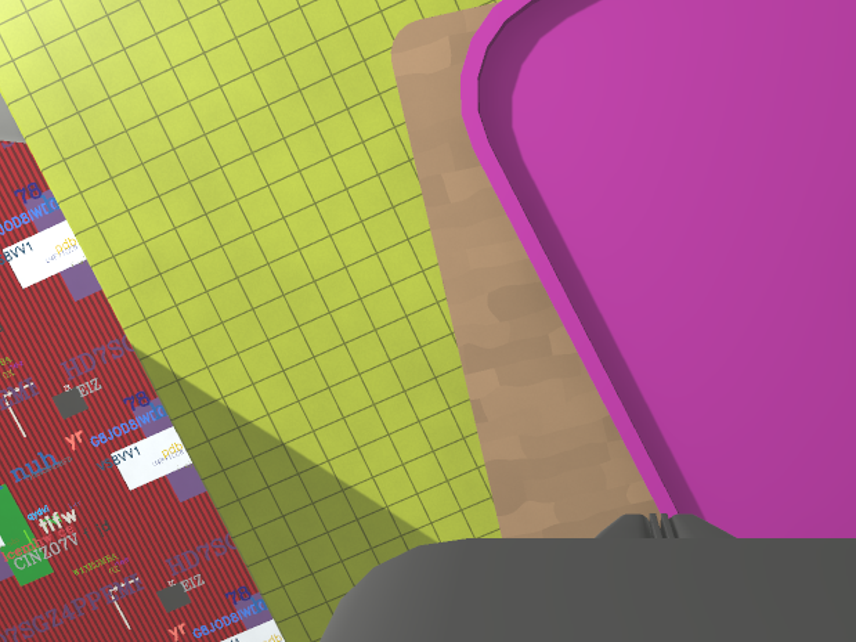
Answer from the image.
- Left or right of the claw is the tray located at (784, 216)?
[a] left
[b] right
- [b]
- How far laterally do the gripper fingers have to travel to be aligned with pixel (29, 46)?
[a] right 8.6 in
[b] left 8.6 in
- [b]
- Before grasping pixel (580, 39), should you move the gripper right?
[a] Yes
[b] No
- [b]
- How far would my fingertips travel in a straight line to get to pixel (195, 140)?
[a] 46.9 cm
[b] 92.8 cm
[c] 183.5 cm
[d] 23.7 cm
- [d]
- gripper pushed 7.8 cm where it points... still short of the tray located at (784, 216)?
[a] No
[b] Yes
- [b]
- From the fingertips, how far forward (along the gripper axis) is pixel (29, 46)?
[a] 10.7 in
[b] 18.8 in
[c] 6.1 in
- [c]
